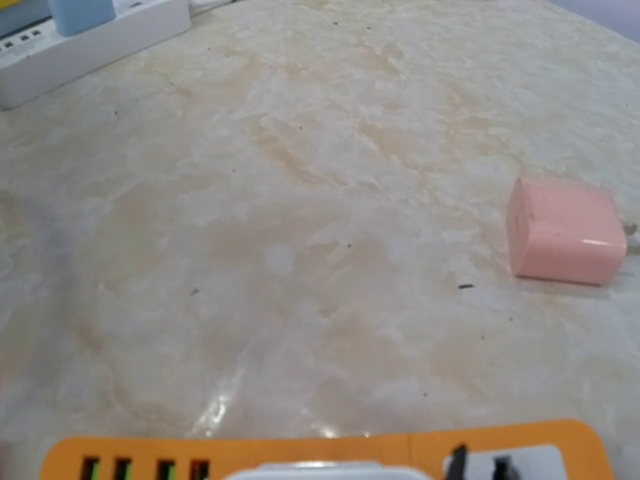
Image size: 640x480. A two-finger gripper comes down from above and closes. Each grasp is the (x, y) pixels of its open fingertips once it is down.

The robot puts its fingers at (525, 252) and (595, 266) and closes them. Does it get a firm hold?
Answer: No

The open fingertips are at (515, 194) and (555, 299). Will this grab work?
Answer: Yes

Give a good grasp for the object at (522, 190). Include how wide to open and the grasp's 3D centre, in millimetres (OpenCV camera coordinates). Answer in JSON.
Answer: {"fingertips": [[465, 256], [636, 237]], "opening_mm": 86, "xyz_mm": [105, 3, 209]}

